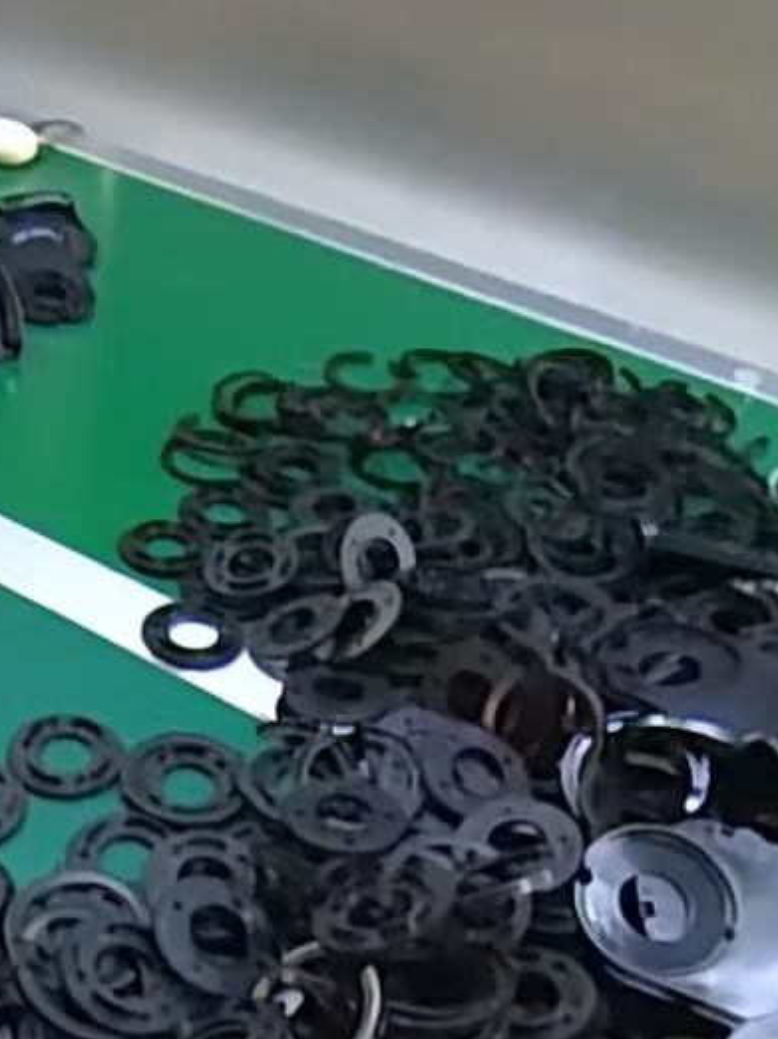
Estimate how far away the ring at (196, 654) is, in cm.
60.8
